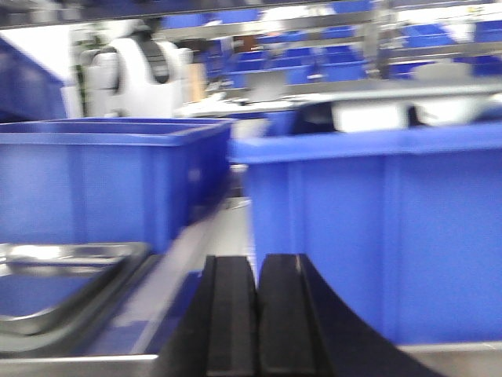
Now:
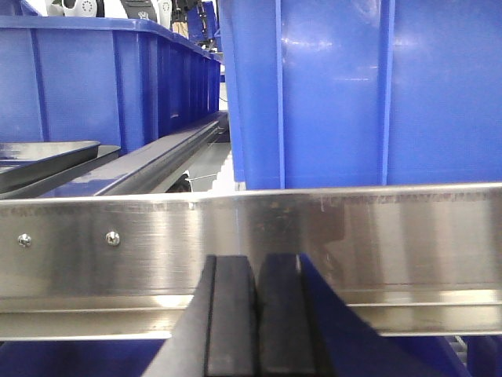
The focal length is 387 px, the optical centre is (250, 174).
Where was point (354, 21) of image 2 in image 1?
[366, 207]
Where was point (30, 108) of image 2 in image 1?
[69, 212]
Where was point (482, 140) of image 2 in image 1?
[480, 300]
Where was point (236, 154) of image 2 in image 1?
hidden
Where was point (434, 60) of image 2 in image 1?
[435, 237]
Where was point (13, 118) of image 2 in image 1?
[53, 220]
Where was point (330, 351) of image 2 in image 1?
on the gripper
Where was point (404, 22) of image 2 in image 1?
[408, 208]
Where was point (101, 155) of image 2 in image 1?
[134, 258]
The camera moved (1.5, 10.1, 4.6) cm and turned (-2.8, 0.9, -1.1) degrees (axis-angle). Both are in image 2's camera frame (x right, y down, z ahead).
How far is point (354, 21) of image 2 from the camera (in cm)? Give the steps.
Same point in image 1: (366, 207)
Lens distortion: small
Without the rotation = (366, 207) rotated by (2.8, -0.9, 1.1) degrees = (359, 190)
Parallax in y = 190 - 21 = 169 px
Pixels from centre = 190 - 174 = 16 px
Depth = (focal length * move down - pixels from centre * move ahead) / parallax = (387 * 10.1 - 16 * 4.6) / 169 = (3908.7 - 73.6) / 169 = 3835.1 / 169 = 22.7 cm
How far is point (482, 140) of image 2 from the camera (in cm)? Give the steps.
Same point in image 1: (480, 300)
Lens distortion: small
Without the rotation = (480, 300) rotated by (2.8, -0.9, 1.1) degrees = (466, 283)
Parallax in y = 283 - 140 = 143 px
Pixels from centre = 283 - 174 = 109 px
Depth = (focal length * move down - pixels from centre * move ahead) / parallax = (387 * 10.1 - 109 * 4.6) / 143 = (3908.7 - 501.4) / 143 = 3407.3 / 143 = 23.8 cm
